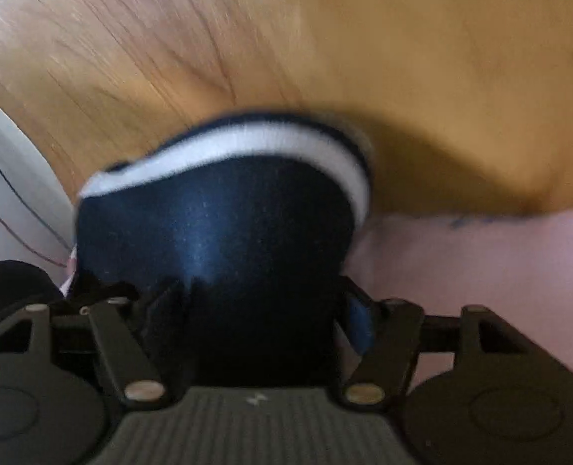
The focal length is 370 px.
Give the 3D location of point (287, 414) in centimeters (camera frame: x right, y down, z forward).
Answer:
(0.1, 2.9, 5.5)

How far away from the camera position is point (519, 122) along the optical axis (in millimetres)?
158

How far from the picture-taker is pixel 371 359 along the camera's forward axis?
0.07m

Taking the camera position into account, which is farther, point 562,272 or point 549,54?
point 562,272

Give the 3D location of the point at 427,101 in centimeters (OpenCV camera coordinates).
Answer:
(7.5, -6.7, 17.5)

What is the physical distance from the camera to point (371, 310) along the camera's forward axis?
0.330ft

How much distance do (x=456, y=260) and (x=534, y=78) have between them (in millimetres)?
109

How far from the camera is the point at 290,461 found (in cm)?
4.5

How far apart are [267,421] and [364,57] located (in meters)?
0.17

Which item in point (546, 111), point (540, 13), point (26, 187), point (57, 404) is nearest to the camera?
point (57, 404)

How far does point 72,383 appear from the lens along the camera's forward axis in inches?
2.13

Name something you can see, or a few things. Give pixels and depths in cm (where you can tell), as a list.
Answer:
- pink sheet (512, 275): 17.2 cm
- white band (262, 140)

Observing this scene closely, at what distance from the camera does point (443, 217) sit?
0.22 meters

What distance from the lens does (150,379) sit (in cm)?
6.1

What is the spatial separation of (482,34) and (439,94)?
0.04 metres

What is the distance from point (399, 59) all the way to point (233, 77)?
9.9cm

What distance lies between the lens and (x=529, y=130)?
0.519 ft

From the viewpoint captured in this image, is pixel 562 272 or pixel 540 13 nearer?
pixel 540 13
